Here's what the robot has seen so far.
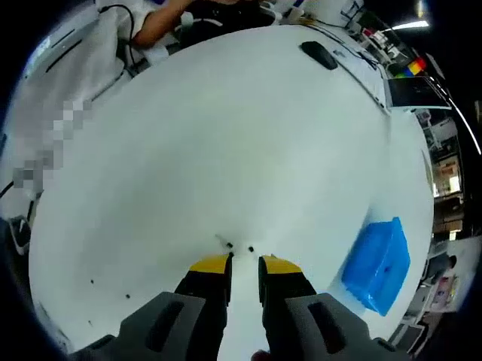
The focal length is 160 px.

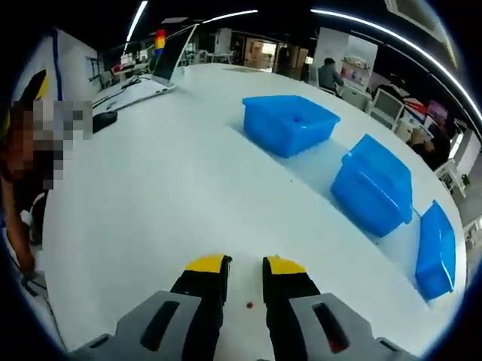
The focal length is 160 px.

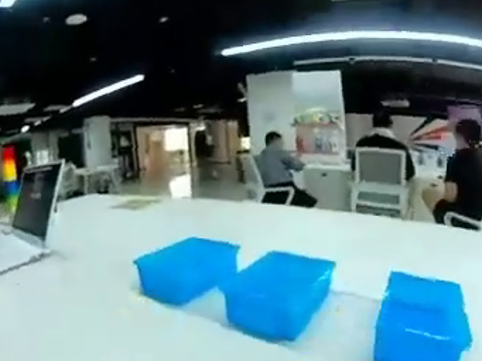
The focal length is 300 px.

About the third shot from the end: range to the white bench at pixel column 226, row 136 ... 6.6 inches
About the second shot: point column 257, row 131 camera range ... 9.8 inches
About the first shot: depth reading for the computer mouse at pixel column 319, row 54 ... 9.7 inches
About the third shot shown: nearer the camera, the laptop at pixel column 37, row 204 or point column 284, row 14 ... the laptop at pixel column 37, row 204
